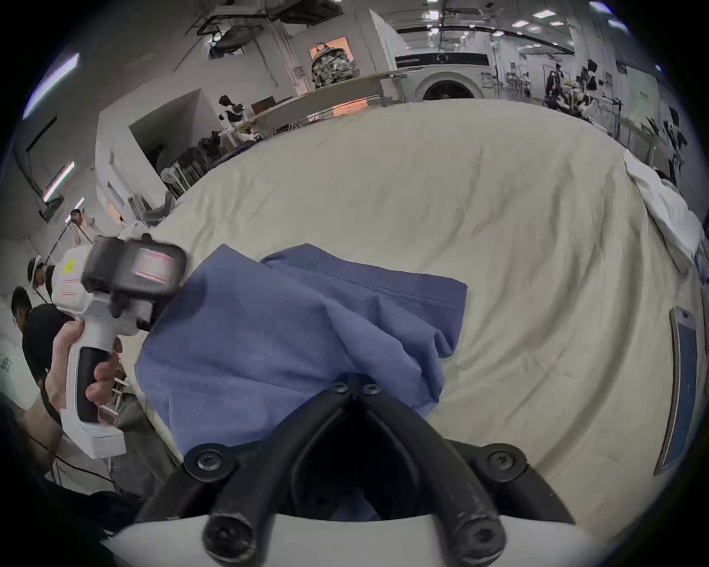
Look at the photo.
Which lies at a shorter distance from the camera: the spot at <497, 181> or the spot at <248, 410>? the spot at <248, 410>
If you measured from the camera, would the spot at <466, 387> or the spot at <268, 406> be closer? the spot at <466, 387>
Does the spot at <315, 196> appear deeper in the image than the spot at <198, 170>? no
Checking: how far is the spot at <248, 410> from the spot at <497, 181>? 32.9 cm
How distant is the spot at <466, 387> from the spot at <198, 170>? 547.6 cm
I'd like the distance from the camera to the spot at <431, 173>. 21.4 cm
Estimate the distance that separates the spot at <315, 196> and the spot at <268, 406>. 24.2 cm
